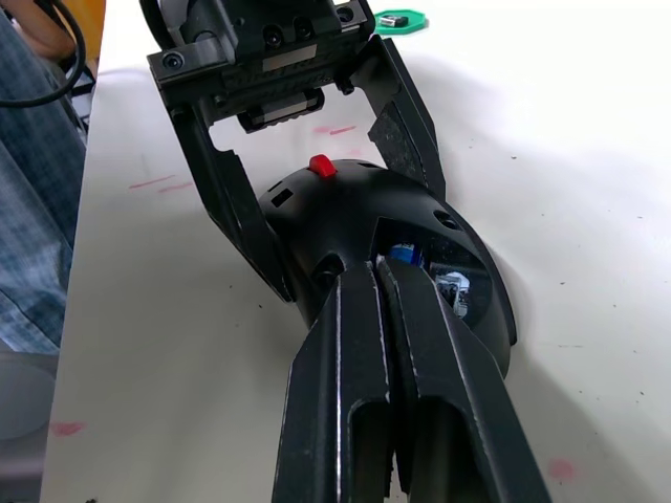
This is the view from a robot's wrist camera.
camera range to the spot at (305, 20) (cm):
13
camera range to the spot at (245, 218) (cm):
13
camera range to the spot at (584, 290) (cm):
13
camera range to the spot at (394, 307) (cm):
7
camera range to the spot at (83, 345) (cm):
14
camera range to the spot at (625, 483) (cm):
9
